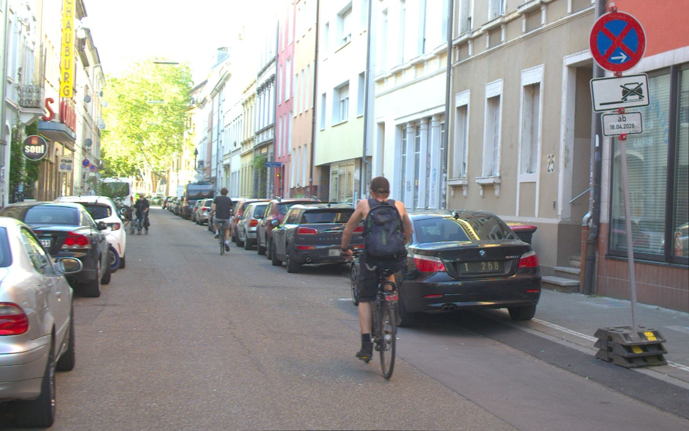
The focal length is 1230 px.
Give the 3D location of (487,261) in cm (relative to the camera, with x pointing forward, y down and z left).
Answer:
(1497, 61, -177)

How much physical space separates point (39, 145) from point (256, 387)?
1584 inches

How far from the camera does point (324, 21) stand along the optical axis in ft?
169

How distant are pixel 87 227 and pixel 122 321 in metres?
3.23

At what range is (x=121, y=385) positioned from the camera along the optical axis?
396 inches

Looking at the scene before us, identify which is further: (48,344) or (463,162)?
(463,162)

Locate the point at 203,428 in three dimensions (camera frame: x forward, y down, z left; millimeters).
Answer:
(8301, 1458, 939)

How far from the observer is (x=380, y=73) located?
126 ft

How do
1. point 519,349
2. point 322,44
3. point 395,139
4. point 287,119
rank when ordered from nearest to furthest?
point 519,349, point 395,139, point 322,44, point 287,119

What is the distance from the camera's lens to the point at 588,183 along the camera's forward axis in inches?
835

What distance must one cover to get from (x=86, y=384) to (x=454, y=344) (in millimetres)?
5534

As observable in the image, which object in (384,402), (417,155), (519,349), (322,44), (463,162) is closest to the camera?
(384,402)

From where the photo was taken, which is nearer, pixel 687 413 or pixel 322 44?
pixel 687 413

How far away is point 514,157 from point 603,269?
5.78 meters

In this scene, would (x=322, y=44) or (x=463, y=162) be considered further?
(x=322, y=44)

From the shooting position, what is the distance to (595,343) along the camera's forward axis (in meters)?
13.9

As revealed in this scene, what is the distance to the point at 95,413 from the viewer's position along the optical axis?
8.82 metres

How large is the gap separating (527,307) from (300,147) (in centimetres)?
4561

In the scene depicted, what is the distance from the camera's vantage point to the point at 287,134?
65097mm

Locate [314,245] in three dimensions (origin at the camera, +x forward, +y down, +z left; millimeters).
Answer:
(25717, 716, 576)

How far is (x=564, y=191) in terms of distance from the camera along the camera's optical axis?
70.8 feet

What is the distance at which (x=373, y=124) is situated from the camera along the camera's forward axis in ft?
130

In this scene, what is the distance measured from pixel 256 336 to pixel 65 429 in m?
5.54
